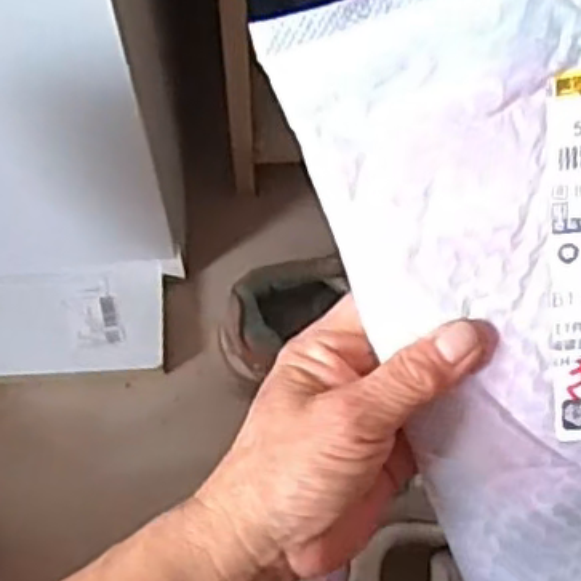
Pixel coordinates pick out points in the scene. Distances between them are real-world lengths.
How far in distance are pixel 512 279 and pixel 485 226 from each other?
0.070 feet

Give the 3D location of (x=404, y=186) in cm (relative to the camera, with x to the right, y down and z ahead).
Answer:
(3.6, -3.2, 29.5)

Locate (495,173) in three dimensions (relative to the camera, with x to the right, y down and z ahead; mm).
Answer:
(64, -36, 290)

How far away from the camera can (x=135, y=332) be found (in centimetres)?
71.5

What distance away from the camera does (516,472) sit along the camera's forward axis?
335mm

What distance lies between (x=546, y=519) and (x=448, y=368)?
3.18 inches

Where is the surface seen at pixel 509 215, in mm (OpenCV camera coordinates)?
(70, -24, 295)

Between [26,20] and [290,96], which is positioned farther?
[26,20]

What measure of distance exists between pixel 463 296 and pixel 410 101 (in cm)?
6.7

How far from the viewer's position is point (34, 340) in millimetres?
703

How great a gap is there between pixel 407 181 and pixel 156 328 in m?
0.450

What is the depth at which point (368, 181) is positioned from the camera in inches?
11.66

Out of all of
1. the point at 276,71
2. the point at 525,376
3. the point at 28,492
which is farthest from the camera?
the point at 28,492

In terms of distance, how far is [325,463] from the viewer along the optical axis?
296 millimetres

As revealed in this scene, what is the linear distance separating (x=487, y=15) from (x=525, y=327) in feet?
0.333

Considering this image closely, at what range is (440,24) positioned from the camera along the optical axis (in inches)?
10.96

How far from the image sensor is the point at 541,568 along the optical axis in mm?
348

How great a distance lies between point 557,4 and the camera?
27.6cm

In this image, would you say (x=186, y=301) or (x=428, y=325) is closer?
(x=428, y=325)

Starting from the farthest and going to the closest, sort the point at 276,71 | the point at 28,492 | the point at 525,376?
the point at 28,492, the point at 525,376, the point at 276,71

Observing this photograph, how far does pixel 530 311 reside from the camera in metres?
0.309

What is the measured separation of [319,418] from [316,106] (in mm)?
98
